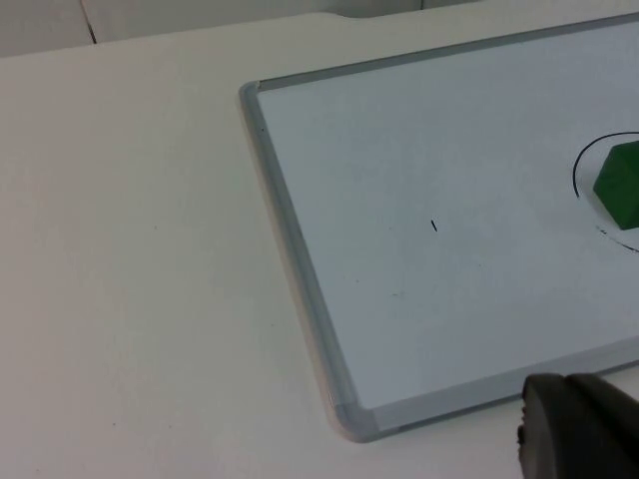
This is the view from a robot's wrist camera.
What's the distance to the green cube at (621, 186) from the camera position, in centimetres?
48.3 cm, roughly.
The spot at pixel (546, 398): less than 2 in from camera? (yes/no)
no
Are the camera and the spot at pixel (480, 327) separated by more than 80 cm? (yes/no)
no
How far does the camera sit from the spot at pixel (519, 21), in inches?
It's 28.0 in away.
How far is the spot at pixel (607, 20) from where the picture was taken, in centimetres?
The camera is 70.3 cm from the spot at pixel (607, 20).
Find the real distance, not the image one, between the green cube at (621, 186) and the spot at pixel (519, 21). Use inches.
Around 12.3 in, point to point.
